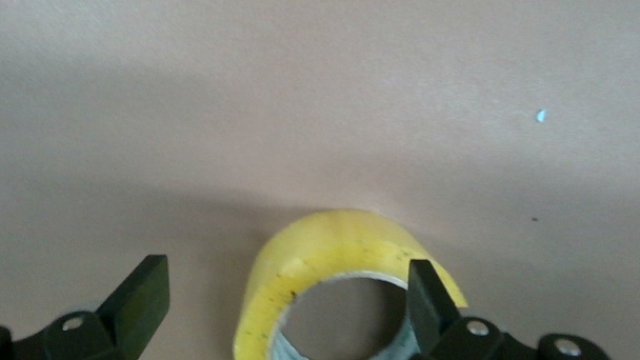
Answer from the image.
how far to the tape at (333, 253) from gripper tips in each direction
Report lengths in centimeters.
Right: 1.8 centimeters, up: 0.7 centimeters, forward: 1.2 centimeters.
